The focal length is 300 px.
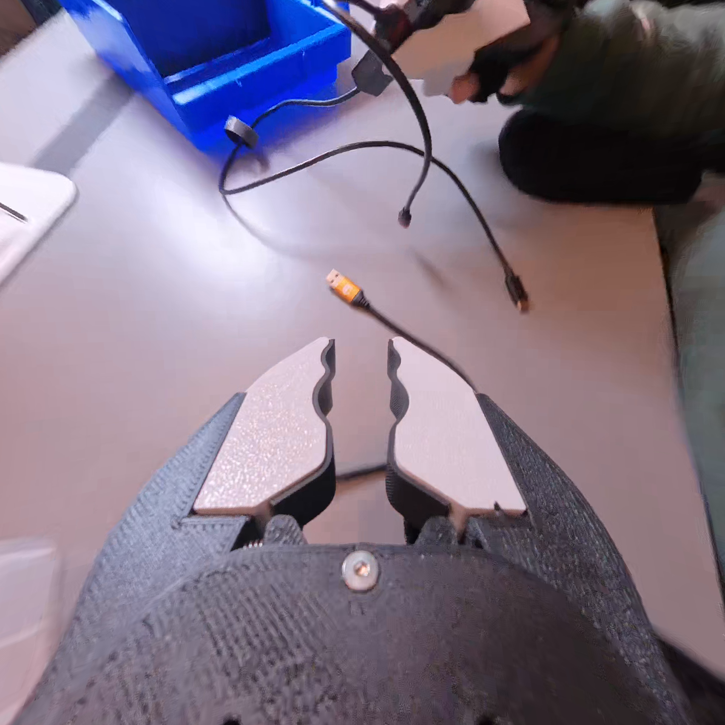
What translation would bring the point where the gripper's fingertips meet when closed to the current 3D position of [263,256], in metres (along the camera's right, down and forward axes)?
(-0.086, -0.083, 0.122)

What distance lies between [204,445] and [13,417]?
242 millimetres

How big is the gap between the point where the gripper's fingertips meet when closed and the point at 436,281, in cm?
14.2

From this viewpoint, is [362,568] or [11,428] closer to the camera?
[362,568]

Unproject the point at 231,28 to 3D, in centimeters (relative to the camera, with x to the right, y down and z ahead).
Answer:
(-15.8, -40.4, 36.7)

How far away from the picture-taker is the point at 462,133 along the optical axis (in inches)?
13.03

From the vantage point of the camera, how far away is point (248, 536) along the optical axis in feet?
0.201

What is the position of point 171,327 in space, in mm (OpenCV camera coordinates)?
(-150, -27, 238)

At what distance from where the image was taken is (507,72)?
20.8 centimetres

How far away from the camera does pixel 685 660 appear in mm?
151

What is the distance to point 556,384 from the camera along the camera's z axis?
8.79 inches

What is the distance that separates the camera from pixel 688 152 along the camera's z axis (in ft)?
0.935

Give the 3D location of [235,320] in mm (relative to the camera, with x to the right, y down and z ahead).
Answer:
(-101, -33, 241)

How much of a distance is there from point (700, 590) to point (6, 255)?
549 mm

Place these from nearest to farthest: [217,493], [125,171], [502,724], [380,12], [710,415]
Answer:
[502,724]
[217,493]
[380,12]
[710,415]
[125,171]

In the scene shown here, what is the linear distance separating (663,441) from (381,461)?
19.4cm

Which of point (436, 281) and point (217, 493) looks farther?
point (436, 281)

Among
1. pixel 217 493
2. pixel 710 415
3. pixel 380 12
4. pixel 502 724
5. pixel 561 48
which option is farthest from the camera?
pixel 561 48

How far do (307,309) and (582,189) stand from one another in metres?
0.277

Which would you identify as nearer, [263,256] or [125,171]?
[263,256]

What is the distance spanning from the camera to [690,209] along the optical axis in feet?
0.960

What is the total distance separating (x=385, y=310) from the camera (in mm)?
246

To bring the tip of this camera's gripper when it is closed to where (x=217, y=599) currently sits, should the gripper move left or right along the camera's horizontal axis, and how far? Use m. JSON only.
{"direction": "left", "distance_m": 0.022}

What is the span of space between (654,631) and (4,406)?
41.5 centimetres

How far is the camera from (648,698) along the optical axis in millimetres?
40

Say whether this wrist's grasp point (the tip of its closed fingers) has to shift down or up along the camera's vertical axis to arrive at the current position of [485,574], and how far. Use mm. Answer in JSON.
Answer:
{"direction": "down", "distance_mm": 44}

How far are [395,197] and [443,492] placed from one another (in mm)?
296
